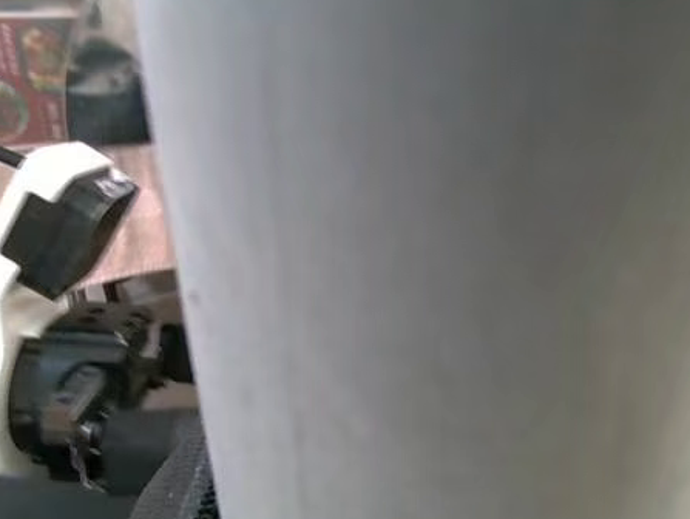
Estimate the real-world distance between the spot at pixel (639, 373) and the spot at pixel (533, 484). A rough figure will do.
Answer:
13 millimeters
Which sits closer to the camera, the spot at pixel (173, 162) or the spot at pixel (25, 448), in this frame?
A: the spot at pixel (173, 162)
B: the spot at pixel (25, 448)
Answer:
A
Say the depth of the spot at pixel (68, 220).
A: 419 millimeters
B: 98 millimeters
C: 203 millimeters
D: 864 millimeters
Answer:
C
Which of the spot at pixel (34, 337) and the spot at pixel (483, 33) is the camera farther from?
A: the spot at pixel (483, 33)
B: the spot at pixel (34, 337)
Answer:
B
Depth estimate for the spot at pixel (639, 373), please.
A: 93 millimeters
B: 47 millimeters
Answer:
B
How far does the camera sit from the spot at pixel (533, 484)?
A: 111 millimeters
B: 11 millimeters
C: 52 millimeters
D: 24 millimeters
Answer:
C
